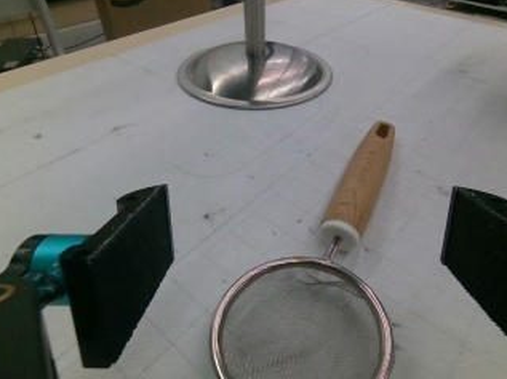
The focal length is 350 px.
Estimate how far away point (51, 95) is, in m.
0.299
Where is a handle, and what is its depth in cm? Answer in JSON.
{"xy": [359, 187], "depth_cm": 19.3}
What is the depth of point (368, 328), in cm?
15.4
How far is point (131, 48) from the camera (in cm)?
38.4
